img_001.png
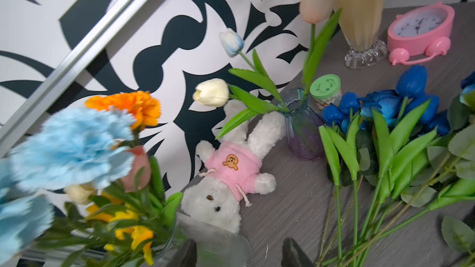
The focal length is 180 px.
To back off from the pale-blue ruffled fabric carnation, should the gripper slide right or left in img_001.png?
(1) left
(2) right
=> (2) right
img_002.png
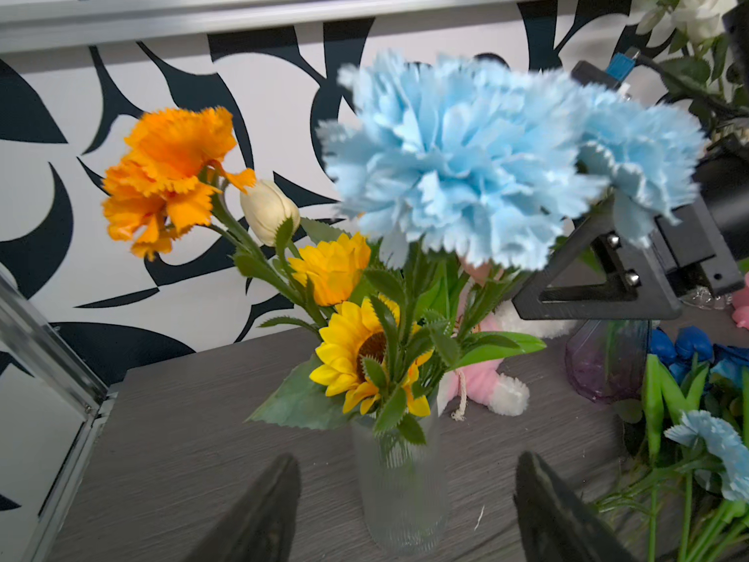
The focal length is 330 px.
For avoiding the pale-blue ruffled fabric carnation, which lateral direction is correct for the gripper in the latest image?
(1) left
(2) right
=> (1) left
